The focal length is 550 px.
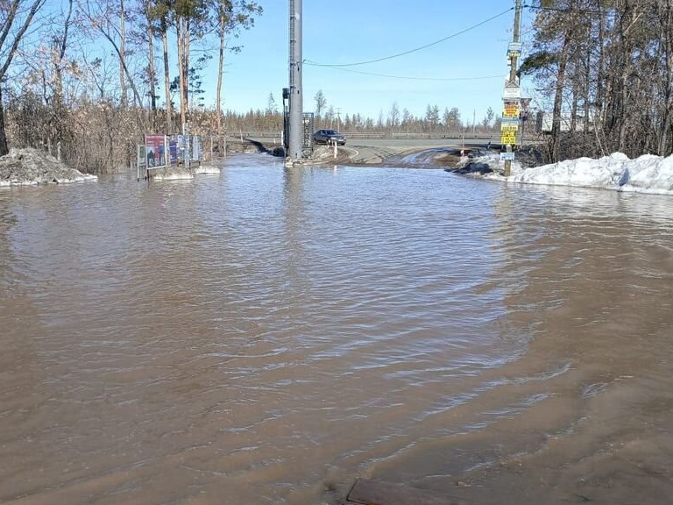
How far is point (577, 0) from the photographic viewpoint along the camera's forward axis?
2721cm

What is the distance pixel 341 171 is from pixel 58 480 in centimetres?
2934

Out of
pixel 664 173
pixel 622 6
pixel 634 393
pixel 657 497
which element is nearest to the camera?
pixel 657 497

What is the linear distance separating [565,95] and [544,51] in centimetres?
413

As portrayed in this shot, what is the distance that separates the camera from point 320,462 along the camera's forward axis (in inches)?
122

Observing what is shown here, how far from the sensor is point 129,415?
3.55 metres

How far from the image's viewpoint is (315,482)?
9.59ft

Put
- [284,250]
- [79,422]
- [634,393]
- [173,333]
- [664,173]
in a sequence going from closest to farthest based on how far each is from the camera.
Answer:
[79,422], [634,393], [173,333], [284,250], [664,173]

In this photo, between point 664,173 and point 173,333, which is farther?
point 664,173

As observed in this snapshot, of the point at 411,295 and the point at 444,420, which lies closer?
the point at 444,420

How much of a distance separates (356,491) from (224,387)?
5.08ft

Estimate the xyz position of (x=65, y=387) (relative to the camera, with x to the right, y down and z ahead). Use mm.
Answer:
(-1966, 975, 3910)

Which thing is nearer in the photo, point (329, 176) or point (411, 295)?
point (411, 295)

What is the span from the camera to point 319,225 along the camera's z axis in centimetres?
1144

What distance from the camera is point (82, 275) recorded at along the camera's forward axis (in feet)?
22.7

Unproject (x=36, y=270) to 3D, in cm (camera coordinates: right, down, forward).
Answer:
(-401, 24, 719)

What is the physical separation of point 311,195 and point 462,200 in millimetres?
4627

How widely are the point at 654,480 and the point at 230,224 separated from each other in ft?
30.9

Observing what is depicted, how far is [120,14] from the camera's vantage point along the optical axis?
32.8m

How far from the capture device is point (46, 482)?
2846 mm

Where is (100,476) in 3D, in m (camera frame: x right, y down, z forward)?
(-1.27, 1.20, 2.91)

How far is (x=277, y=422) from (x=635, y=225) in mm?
10814

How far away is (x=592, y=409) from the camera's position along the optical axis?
12.5 ft
